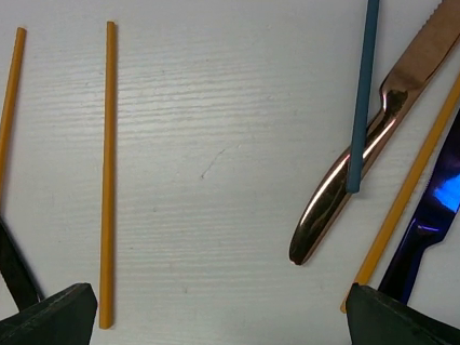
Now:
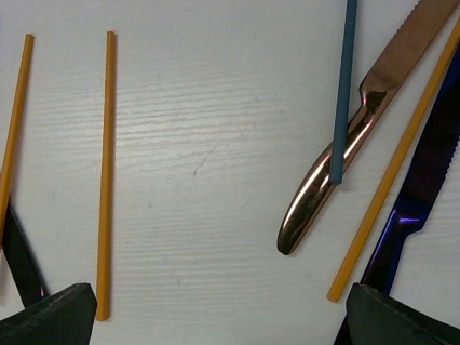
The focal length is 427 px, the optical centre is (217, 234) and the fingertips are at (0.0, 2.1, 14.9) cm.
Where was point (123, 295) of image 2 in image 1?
[127, 302]
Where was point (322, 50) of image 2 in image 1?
[340, 46]
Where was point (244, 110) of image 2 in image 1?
[255, 110]
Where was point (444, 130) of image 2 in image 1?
out of view
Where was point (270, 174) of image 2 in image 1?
[282, 179]
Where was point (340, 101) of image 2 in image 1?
[359, 103]
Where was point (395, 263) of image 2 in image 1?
[414, 275]
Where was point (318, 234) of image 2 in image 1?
[332, 243]
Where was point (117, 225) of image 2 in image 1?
[119, 229]
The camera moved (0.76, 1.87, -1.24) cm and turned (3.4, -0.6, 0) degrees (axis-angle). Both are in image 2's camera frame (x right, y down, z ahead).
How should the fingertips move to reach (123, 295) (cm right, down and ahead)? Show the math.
In image 1: (127, 302)
Lens distortion: small
Corrected for the turn = (127, 302) rotated by (-3.4, 0.6, 0) degrees = (131, 328)
Parallax in y = 328 − 295 = 33 px
Pixels from centre = 328 − 234 = 94 px
Depth = (focal length × move down − pixels from centre × move ahead) / parallax = (427 × 1.87 − 94 × (-1.24)) / 33 = (798.49 − (-116.56)) / 33 = 915.05 / 33 = 27.7 cm
Right of the camera = (x − centre x) × depth / focal length = (123 − 217) × 27.7 / 427 = -6.1 cm
Down from the camera = (y − centre y) × depth / focal length = (295 − 234) × 27.7 / 427 = 4.0 cm
Offset = (right, down, depth) − fingertips = (-6.1, 4.0, 27.7) − (0.0, 2.1, 14.9) = (-6.1, 1.9, 12.8) cm
Between the fingers? no
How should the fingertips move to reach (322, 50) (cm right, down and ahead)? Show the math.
In image 1: (340, 46)
Lens distortion: small
Corrected for the turn = (340, 46) rotated by (-3.4, 0.6, 0) degrees = (342, 75)
Parallax in y = 75 − 50 = 25 px
Pixels from centre = 75 − 234 = -159 px
Depth = (focal length × move down − pixels from centre × move ahead) / parallax = (427 × 1.87 − (-159) × (-1.24)) / 25 = (798.49 − 197.16) / 25 = 601.33 / 25 = 24.1 cm
Right of the camera = (x − centre x) × depth / focal length = (322 − 217) × 24.1 / 427 = 5.9 cm
Down from the camera = (y − centre y) × depth / focal length = (50 − 234) × 24.1 / 427 = -10.4 cm
Offset = (right, down, depth) − fingertips = (5.9, -10.4, 24.1) − (0.0, 2.1, 14.9) = (5.9, -12.5, 9.2) cm
Between the fingers? no
